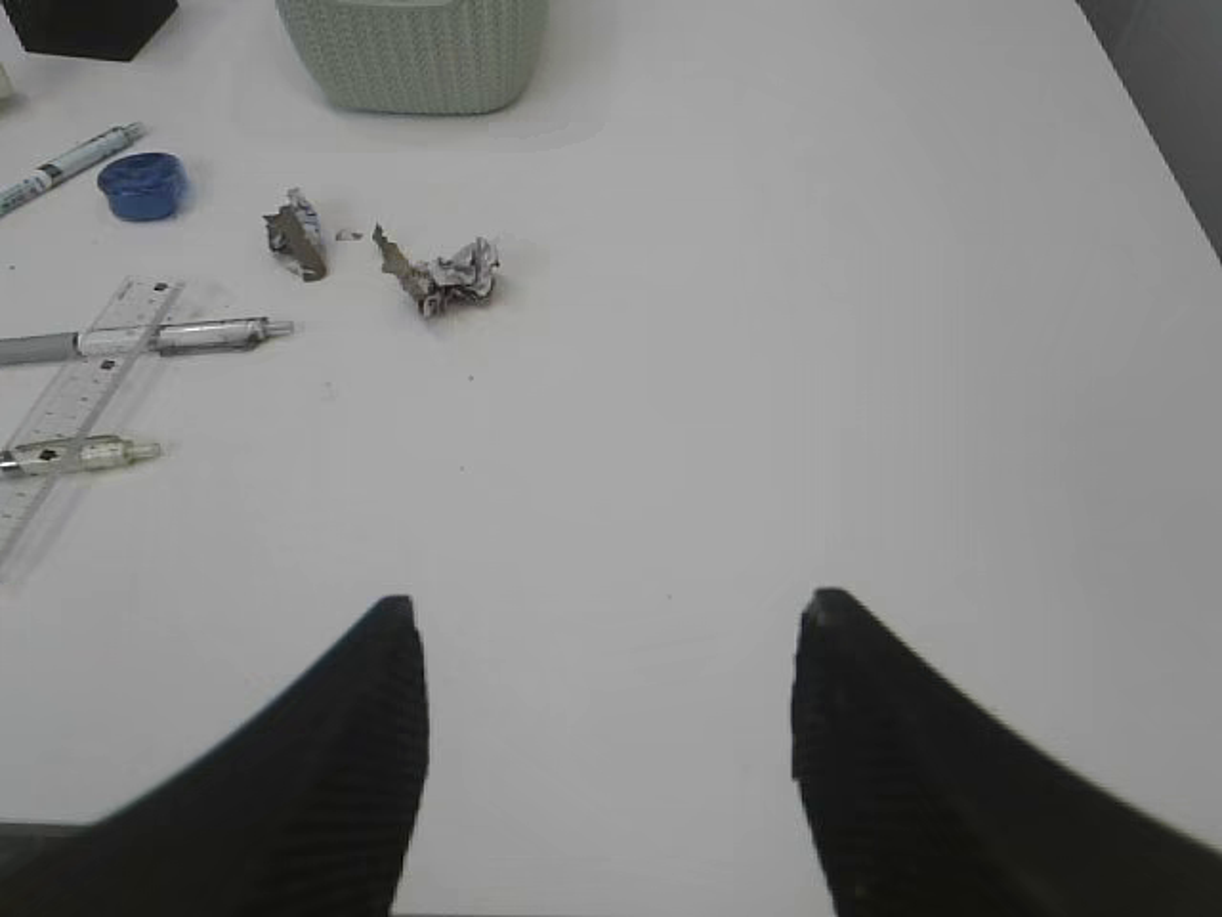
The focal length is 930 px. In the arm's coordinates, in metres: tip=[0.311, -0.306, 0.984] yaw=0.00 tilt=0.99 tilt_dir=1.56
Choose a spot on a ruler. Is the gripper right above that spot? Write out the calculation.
Ruler: at (65, 411)
Going straight down, the gripper lands at: (577, 865)
Gap right in the picture ≈ -0.221 m
Gap up in the picture ≈ 0.182 m
Picture right, in the arm's axes = (cos(yaw), sin(yaw)) = (cos(0.00), sin(0.00)) = (1.000, 0.000)
Picture up, in the arm's axes = (-sin(yaw), cos(yaw)) = (0.000, 1.000)
Move = gap right × picture right + gap up × picture up = -0.221 × (1.000, 0.000) + 0.182 × (0.000, 1.000) = (-0.221, 0.182) m
New position = tip + move = (0.311, -0.306) + (-0.221, 0.182) = (0.090, -0.124) m
Length of the move = √((-0.221)² + 0.182²) = 0.286 m
Lined up (within 0.02 m)? 0.286 ≥ 0.02, so no
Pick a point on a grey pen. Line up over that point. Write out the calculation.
Grey pen: at (231, 333)
Going straight down, the gripper lands at: (577, 865)
Gap right in the picture ≈ -0.163 m
Gap up in the picture ≈ 0.231 m
Picture right, in the arm's axes = (cos(yaw), sin(yaw)) = (cos(0.00), sin(0.00)) = (1.000, 0.000)
Picture up, in the arm's axes = (-sin(yaw), cos(yaw)) = (0.000, 1.000)
Move = gap right × picture right + gap up × picture up = -0.163 × (1.000, 0.000) + 0.231 × (0.000, 1.000) = (-0.163, 0.231) m
New position = tip + move = (0.311, -0.306) + (-0.163, 0.231) = (0.148, -0.075) m
Length of the move = √((-0.163)² + 0.231²) = 0.283 m
Already lined up (within 0.02 m)? 0.283 ≥ 0.02, so no
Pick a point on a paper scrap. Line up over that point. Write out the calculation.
Paper scrap: at (294, 228)
Going straight down, the gripper lands at: (577, 865)
Gap right in the picture ≈ -0.142 m
Gap up in the picture ≈ 0.291 m
Picture right, in the arm's axes = (cos(yaw), sin(yaw)) = (cos(0.00), sin(0.00)) = (1.000, 0.000)
Picture up, in the arm's axes = (-sin(yaw), cos(yaw)) = (0.000, 1.000)
Move = gap right × picture right + gap up × picture up = -0.142 × (1.000, 0.000) + 0.291 × (0.000, 1.000) = (-0.142, 0.291) m
New position = tip + move = (0.311, -0.306) + (-0.142, 0.291) = (0.169, -0.015) m
Length of the move = √((-0.142)² + 0.291²) = 0.324 m
Already lined up (within 0.02 m)? 0.324 ≥ 0.02, so no
